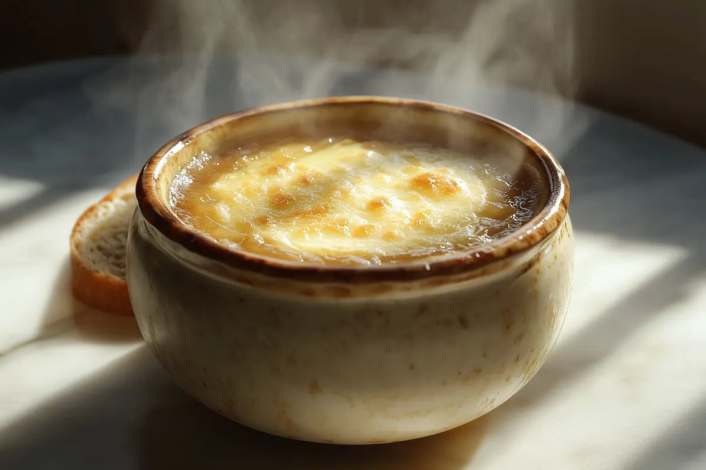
Operator: is the ceramic soup bowl at pixel (349, 311) nearer to camera compared to the bread slice
Return a boolean.
Robot: True
Operator: I need to know which of the brown rim of bowl at pixel (361, 272) and the french onion soup is farther from the camera.
Robot: The french onion soup.
Operator: Taking the spot at (340, 351) as the reference, how far behind it is the spot at (620, 185) in depth?
Robot: 18.4 centimeters.
